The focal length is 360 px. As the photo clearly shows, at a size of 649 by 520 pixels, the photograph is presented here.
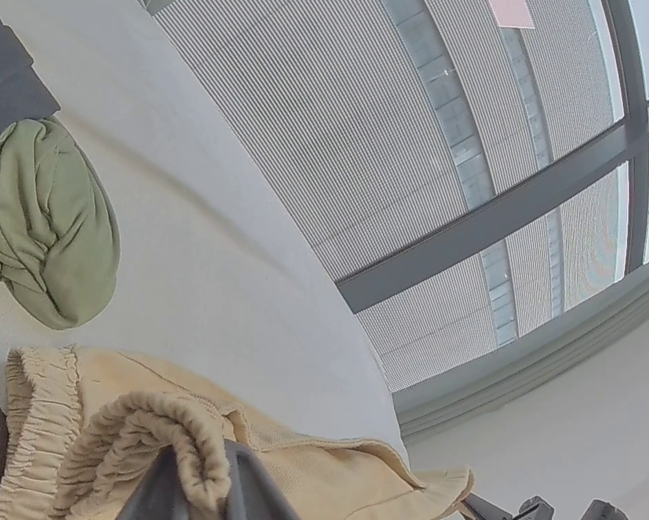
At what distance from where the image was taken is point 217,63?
1.019 metres

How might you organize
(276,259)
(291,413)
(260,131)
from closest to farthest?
(291,413)
(276,259)
(260,131)

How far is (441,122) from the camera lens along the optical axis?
4.326 feet

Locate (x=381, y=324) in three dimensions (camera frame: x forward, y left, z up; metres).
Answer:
(1.684, -0.266, -0.291)

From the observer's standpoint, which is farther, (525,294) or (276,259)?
(525,294)

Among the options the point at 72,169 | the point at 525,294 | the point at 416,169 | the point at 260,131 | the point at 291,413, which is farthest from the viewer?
the point at 525,294

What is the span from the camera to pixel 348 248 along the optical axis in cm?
155.5

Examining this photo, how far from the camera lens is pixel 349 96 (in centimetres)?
118.5

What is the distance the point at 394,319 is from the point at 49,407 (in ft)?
5.414

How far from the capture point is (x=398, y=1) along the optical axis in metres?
1.037

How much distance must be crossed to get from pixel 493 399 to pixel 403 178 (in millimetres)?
1336

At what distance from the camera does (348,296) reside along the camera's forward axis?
5.120 ft

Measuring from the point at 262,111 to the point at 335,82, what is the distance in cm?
26.2

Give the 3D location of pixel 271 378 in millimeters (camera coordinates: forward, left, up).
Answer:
(412, 58, -141)

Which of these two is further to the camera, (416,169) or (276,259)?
(416,169)

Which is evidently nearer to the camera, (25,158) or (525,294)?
(25,158)

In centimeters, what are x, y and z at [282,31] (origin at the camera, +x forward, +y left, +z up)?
(101.1, 9.1, 71.4)

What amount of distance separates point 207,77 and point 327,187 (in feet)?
1.939

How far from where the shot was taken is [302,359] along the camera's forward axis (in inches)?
21.95

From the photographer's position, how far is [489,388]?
189.3 cm

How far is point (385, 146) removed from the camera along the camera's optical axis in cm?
132.3

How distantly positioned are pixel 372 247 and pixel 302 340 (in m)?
1.018

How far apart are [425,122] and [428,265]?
1.834 feet
